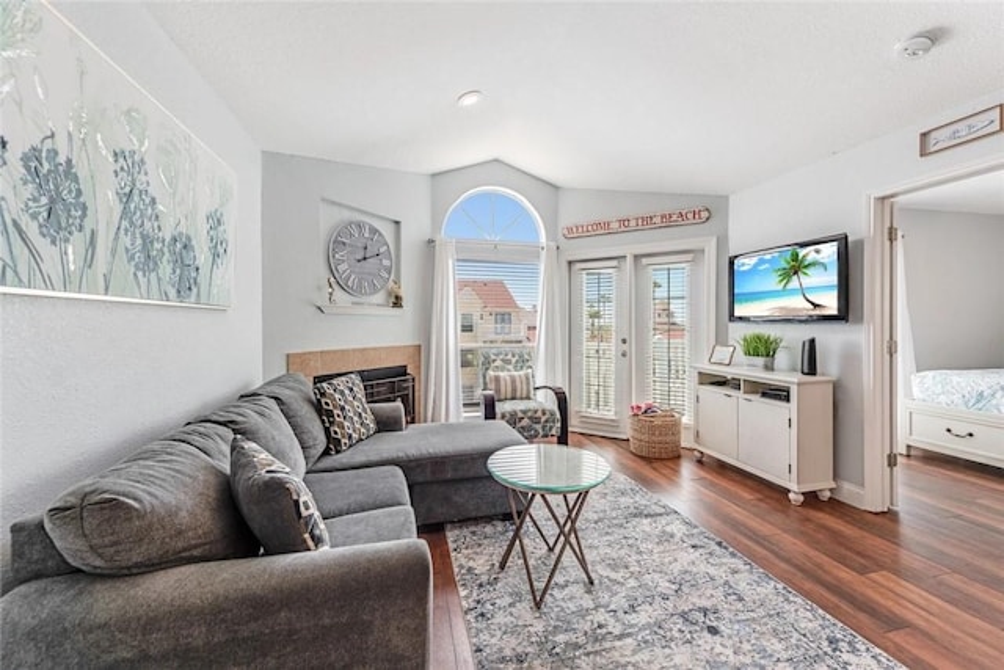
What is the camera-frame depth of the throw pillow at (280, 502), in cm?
118.0
